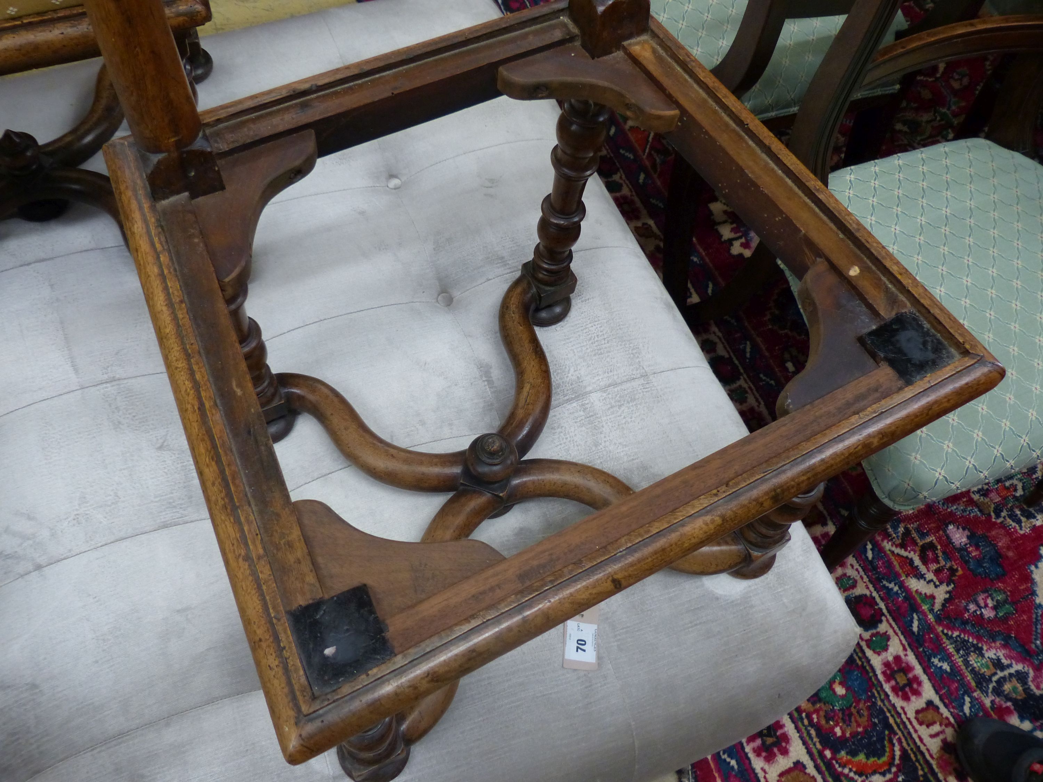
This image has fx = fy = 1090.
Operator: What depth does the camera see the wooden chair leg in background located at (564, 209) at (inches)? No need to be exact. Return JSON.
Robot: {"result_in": 45}
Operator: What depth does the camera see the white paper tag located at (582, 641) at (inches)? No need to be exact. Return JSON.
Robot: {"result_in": 40}
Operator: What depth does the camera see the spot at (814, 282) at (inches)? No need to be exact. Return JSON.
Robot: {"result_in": 35}
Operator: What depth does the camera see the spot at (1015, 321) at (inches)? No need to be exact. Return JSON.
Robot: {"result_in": 46}
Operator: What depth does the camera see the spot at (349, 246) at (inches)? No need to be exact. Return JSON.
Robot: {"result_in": 48}
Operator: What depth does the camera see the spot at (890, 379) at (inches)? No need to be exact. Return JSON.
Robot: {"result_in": 33}
